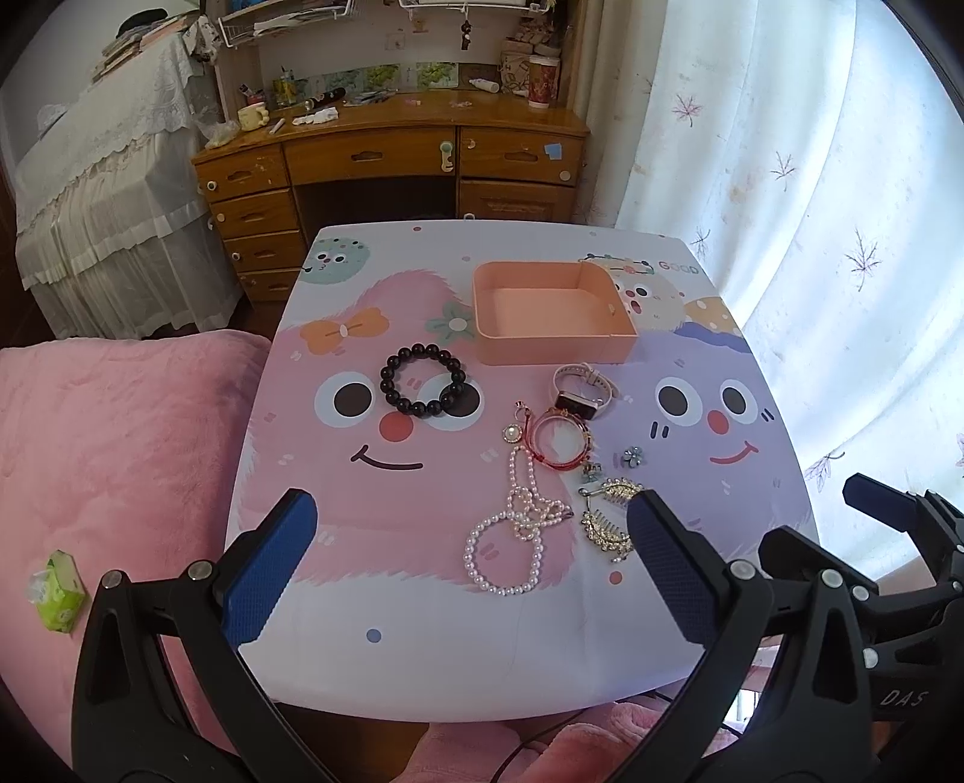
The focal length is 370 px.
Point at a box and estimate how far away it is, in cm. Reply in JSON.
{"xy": [537, 311], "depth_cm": 46.8}
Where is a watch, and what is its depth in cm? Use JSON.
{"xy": [580, 406], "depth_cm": 36.6}
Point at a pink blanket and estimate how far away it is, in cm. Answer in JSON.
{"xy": [162, 450], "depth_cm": 46.3}
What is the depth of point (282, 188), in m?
0.920
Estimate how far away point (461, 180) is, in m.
0.947
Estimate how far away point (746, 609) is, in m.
0.050
